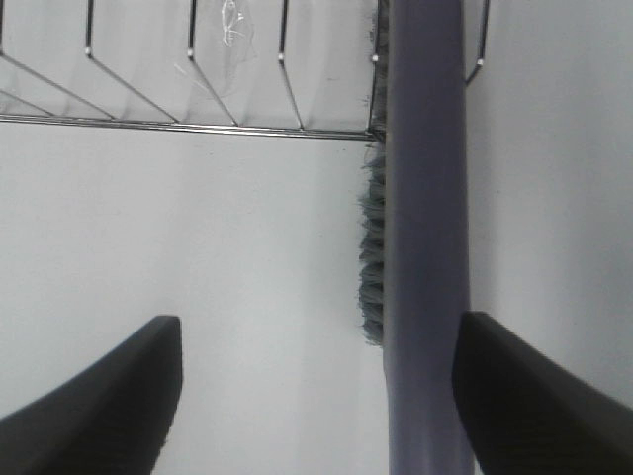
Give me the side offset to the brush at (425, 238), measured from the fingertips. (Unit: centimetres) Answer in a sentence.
Centering the tool tip on the brush at (425, 238) calls for a sideways translation of 4.5 centimetres right.

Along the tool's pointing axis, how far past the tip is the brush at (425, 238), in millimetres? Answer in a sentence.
The approach-axis offset between the TCP and the brush at (425, 238) is 80 millimetres.

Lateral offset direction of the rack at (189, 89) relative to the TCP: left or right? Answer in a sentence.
To bring the tool in line with the rack at (189, 89), nudge it left.

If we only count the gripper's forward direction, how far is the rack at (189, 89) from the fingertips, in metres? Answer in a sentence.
The along-axis distance from the fingertips to the rack at (189, 89) works out to 0.228 metres.

